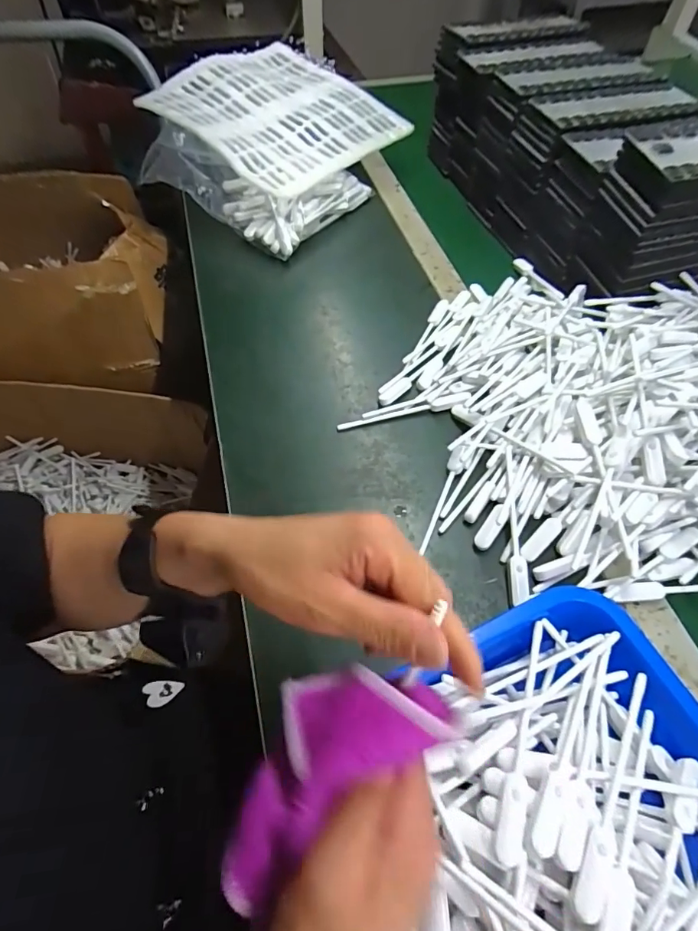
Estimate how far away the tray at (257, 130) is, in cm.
69.9
